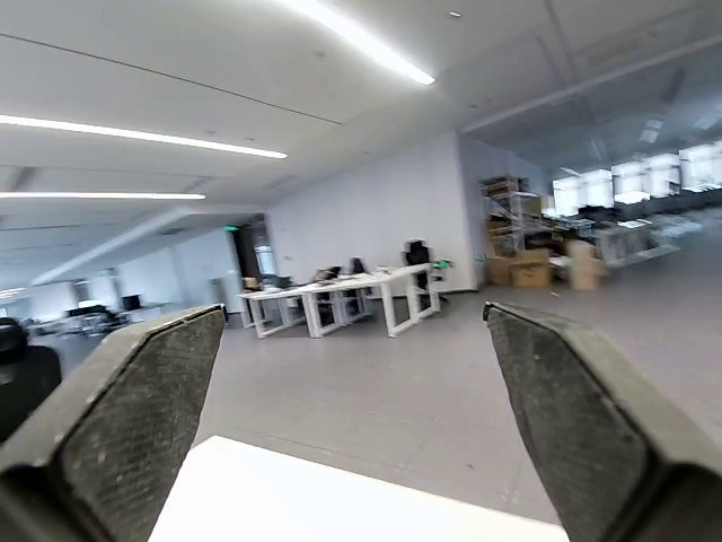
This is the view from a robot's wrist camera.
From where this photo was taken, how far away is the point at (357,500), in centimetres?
49.7 cm
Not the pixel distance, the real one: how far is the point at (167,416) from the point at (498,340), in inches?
3.1 in
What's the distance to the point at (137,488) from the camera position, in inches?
2.4 in
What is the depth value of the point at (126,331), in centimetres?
7.2 cm
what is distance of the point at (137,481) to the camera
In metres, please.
0.061 m
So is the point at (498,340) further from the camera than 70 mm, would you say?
Yes
